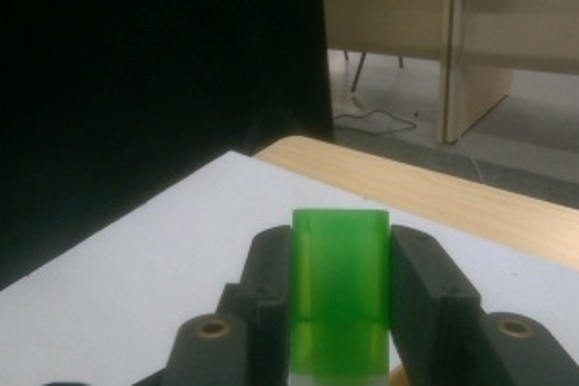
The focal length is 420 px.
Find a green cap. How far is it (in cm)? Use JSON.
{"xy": [339, 326], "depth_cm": 8.9}
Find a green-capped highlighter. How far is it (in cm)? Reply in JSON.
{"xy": [339, 363], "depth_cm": 8.8}
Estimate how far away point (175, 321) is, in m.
0.307
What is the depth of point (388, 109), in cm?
199.5
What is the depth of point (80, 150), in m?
0.858
